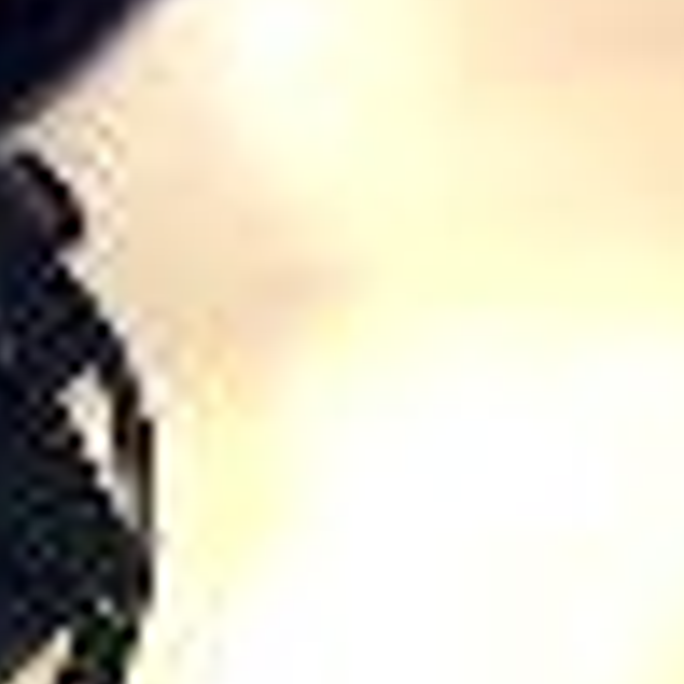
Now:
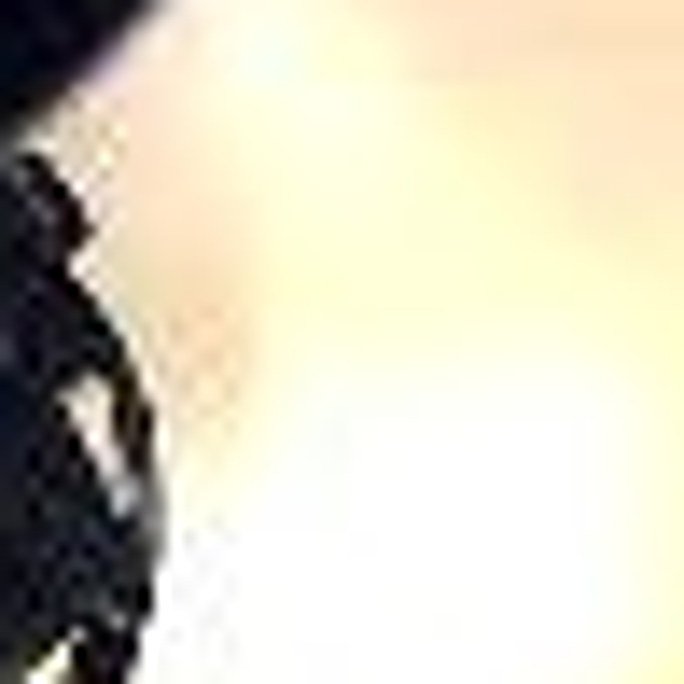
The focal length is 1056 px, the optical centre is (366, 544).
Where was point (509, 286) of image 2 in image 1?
[552, 292]
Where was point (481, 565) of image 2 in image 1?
[507, 615]
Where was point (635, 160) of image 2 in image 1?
out of view
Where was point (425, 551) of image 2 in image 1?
[443, 599]
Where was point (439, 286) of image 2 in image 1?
[468, 291]
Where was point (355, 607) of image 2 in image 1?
[359, 662]
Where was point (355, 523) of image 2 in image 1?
[361, 568]
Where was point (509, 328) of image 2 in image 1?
[550, 342]
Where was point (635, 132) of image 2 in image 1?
out of view
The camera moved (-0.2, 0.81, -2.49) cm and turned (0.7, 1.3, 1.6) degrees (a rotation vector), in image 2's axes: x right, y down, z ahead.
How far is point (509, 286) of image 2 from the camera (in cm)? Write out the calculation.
In image 1: (552, 292)
Lens distortion: small
Without the rotation = (552, 292) rotated by (-0.7, -1.3, -1.6) degrees = (520, 302)
Shift in y = 302 - 286 = 16 px
Pixels from centre = 302 - 544 = -242 px
Depth = (focal length * move down - pixels from centre * move ahead) / shift = (1056 * 0.81 - (-242) * (-2.49)) / 16 = (855.36 - 602.58) / 16 = 252.78 / 16 = 15.8 cm
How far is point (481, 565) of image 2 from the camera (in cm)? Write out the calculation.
In image 1: (507, 615)
Lens distortion: small
Without the rotation = (507, 615) rotated by (-0.7, -1.3, -1.6) degrees = (485, 624)
Shift in y = 624 - 565 = 59 px
Pixels from centre = 624 - 544 = 80 px
Depth = (focal length * move down - pixels from centre * move ahead) / shift = (1056 * 0.81 - 80 * (-2.49)) / 59 = (855.36 - (-199.2)) / 59 = 1054.56 / 59 = 17.9 cm
